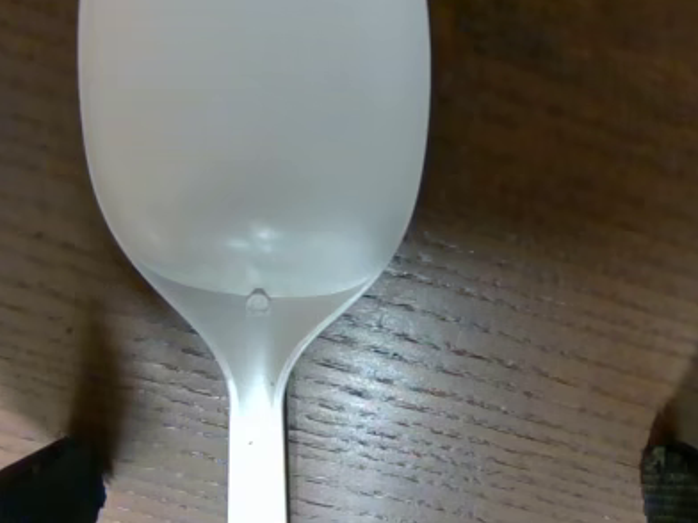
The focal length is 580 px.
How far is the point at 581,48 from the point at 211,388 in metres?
0.07

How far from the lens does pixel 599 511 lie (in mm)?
101

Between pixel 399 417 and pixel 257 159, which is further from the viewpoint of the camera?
pixel 399 417

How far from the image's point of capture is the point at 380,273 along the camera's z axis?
7.5cm

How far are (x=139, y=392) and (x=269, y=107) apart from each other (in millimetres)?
51

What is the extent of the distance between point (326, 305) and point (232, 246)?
1.5 centimetres

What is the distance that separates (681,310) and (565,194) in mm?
26

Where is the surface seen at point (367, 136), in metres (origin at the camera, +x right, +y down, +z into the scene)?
(0.002, -0.014, 0.065)

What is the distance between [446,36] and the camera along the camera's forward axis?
6.2 centimetres

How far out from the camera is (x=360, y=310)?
0.265 ft

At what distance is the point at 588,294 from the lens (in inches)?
3.08

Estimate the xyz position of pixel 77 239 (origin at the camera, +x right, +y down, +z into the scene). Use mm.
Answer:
(-35, -3, 76)

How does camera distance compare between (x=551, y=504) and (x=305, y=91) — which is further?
(x=551, y=504)

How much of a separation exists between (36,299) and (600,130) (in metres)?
0.08

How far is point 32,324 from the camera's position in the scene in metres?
0.08

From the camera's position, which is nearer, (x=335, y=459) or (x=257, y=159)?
(x=257, y=159)

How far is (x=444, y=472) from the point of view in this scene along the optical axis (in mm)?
97

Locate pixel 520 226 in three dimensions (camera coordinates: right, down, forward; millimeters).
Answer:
(22, -4, 73)

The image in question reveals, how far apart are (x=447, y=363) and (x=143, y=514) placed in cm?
6.3

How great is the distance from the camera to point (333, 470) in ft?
0.32

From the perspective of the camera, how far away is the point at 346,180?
6.8 cm
